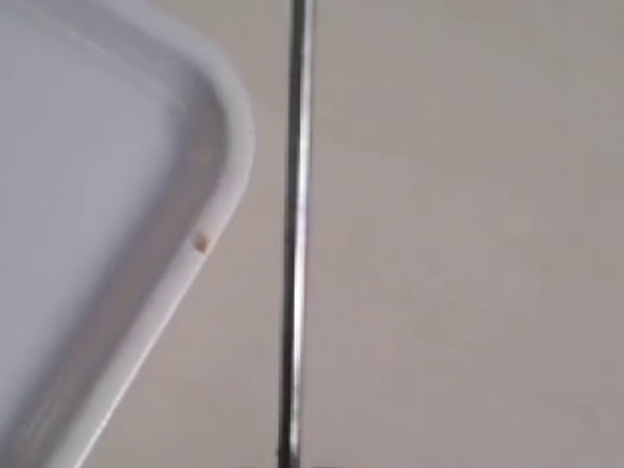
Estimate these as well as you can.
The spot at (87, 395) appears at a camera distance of 20 centimetres.
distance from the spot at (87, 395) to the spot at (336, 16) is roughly 11 centimetres
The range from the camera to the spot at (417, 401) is 22 centimetres.
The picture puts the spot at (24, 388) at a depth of 21 centimetres.
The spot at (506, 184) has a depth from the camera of 23 centimetres.
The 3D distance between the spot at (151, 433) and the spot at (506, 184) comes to 10 centimetres.
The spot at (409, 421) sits 22 centimetres from the camera.
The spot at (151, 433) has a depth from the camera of 21 centimetres.
